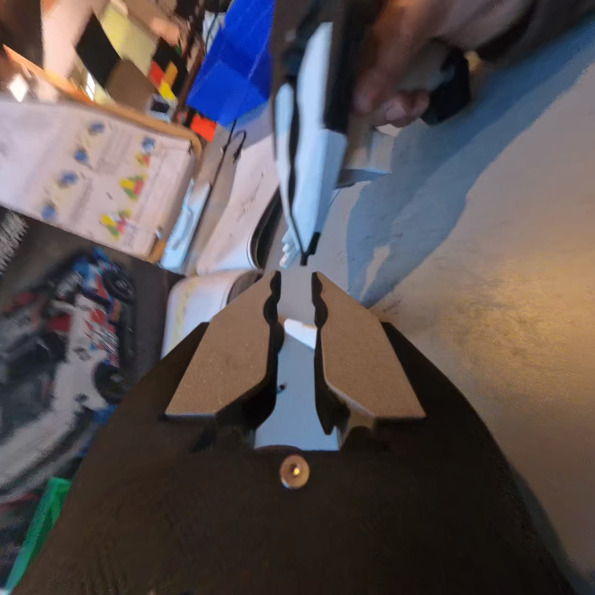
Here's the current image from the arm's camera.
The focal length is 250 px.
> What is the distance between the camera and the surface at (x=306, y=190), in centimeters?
13.5 cm
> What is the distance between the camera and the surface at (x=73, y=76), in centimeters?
493.5 cm
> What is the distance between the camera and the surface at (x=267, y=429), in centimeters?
22.2 cm
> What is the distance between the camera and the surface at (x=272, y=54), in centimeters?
15.7 cm
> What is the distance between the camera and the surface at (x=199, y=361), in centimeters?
7.9 cm
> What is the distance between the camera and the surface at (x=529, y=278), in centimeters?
12.8 cm
